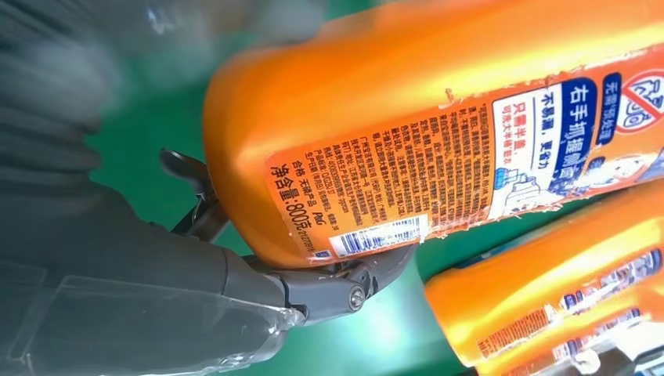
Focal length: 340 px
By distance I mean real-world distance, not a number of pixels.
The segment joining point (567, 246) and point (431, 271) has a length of 11.7 cm.
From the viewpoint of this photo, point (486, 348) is 30.0 cm away.
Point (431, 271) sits 33.2 cm from the camera.
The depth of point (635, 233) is 26.8 cm.
